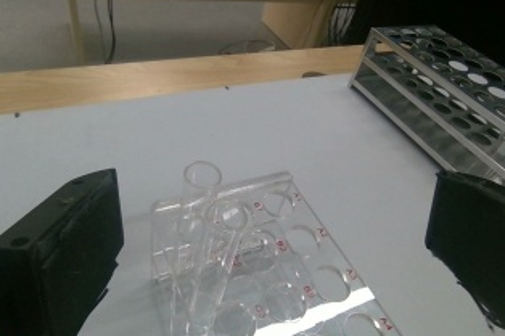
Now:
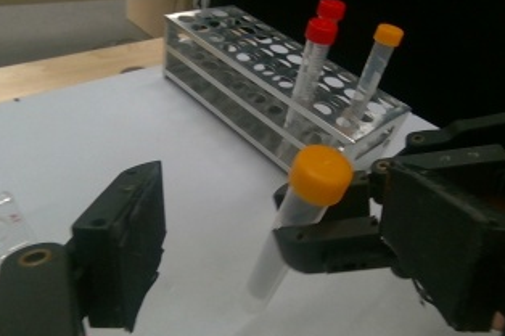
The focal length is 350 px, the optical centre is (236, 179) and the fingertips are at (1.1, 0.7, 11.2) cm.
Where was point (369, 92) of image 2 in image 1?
out of view
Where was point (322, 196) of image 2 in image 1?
out of view
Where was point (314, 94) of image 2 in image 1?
out of view
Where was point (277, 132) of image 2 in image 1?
[485, 163]
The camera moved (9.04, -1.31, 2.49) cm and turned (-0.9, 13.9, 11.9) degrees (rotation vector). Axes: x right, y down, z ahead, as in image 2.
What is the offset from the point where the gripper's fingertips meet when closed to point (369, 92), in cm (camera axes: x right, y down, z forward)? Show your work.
Same point in image 1: out of view, so can't triangulate
Depth: about 31.6 cm
Right of the camera = (x - centre x) * depth / focal length = (369 - 236) * 31.6 / 350 = 12.0 cm
Down from the camera = (y - centre y) * depth / focal length = (92 - 179) * 31.6 / 350 = -7.9 cm
Offset = (right, down, depth) - fingertips = (12.0, -7.9, 31.6) - (1.1, 0.7, 11.2) = (10.9, -8.6, 20.4) cm
Between the fingers? no
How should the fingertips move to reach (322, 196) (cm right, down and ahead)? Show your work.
Same point in image 1: out of view, so can't triangulate
Depth: about 11.9 cm
Right of the camera = (x - centre x) * depth / focal length = (322 - 236) * 11.9 / 350 = 2.9 cm
Down from the camera = (y - centre y) * depth / focal length = (196 - 179) * 11.9 / 350 = 0.6 cm
Offset = (right, down, depth) - fingertips = (2.9, 0.6, 11.9) - (1.1, 0.7, 11.2) = (1.8, -0.1, 0.7) cm
Between the fingers? maybe
